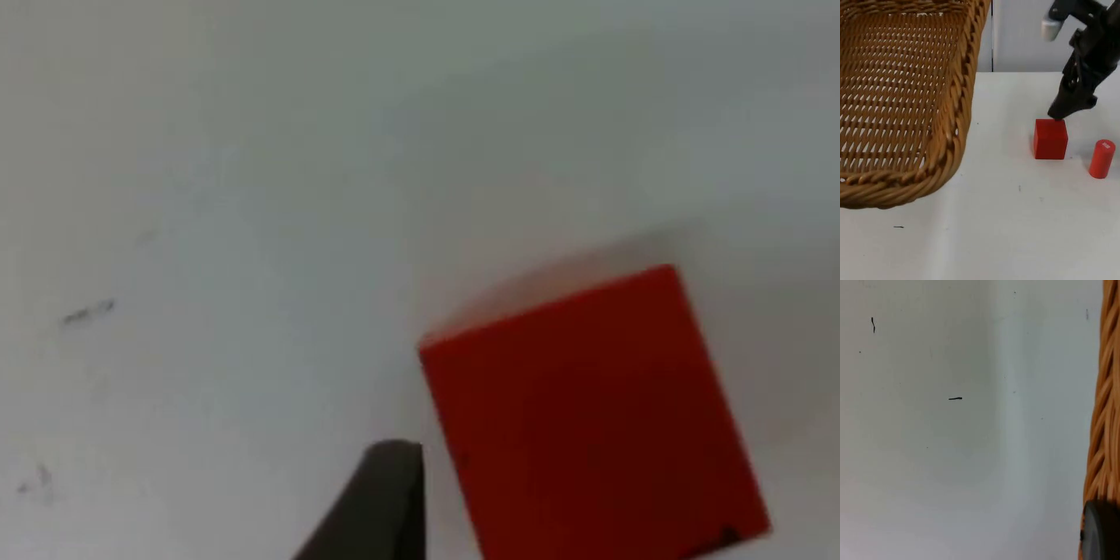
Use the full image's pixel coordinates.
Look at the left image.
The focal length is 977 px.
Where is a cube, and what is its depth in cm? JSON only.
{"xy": [593, 430], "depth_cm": 17.3}
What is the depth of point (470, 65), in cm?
23.3
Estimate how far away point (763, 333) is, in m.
0.23
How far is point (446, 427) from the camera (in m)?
0.17
